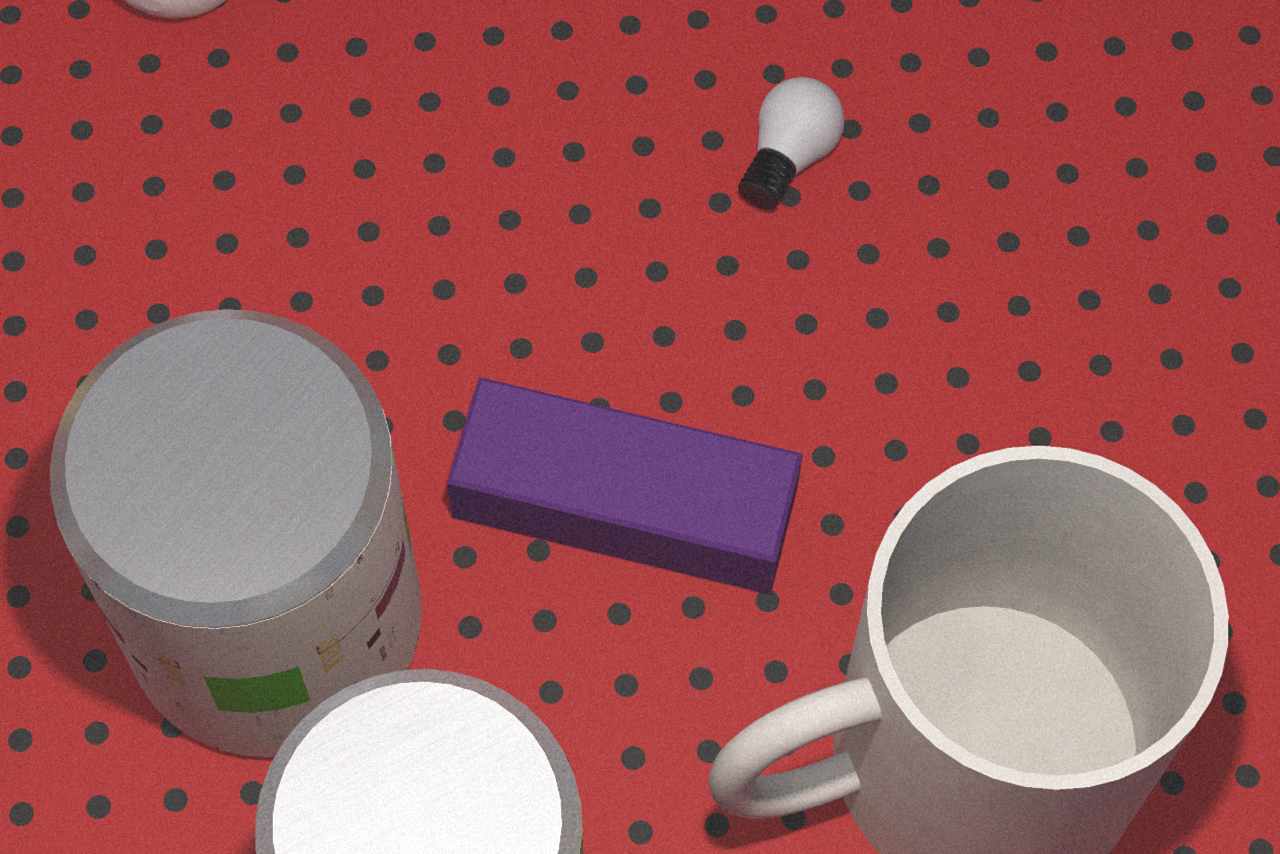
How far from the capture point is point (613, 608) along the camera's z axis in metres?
0.717

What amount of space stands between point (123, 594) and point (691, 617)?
16.6 cm

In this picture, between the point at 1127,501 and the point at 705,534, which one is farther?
the point at 705,534

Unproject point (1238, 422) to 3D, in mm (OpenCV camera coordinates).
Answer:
(155, -1, 738)

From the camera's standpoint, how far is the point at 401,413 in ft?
2.419

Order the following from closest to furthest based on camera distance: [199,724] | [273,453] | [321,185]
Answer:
1. [273,453]
2. [199,724]
3. [321,185]

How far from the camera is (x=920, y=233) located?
758mm

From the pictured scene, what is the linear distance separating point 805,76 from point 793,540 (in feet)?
0.441

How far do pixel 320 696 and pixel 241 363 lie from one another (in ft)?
0.290

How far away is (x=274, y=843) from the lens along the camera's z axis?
57.0 cm

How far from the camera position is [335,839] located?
1.870 feet

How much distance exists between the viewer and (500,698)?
0.583 meters

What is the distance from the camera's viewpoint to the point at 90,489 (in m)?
0.611

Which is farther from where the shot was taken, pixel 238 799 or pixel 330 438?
pixel 238 799

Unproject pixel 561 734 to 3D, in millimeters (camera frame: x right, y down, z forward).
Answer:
(-19, 76, 705)

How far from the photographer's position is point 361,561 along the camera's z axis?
0.615 meters

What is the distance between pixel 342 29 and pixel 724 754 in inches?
10.14
